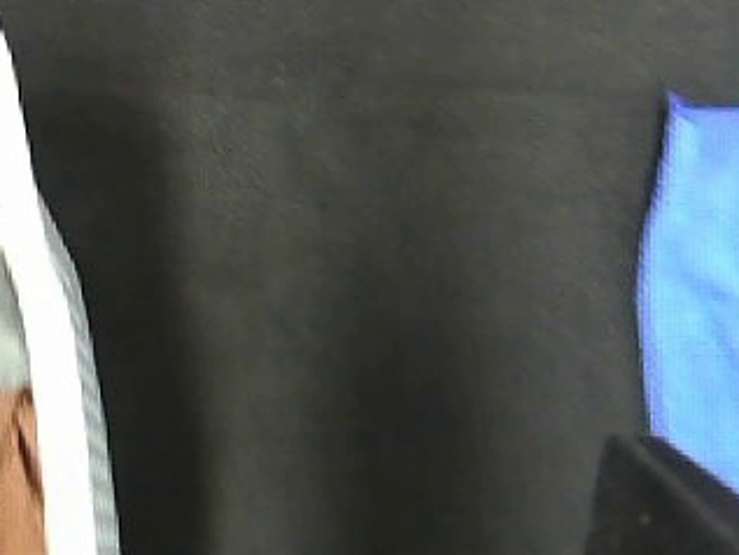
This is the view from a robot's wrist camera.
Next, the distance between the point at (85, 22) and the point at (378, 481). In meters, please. Approx. 0.212 meters.
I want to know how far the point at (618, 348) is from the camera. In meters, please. Approx. 0.441 meters.
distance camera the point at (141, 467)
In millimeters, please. Approx. 414 millimeters.
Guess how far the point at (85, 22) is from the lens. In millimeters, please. Approx. 448 millimeters.
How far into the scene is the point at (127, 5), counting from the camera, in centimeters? Approx. 45.2 centimeters.
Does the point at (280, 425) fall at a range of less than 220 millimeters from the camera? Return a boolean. False
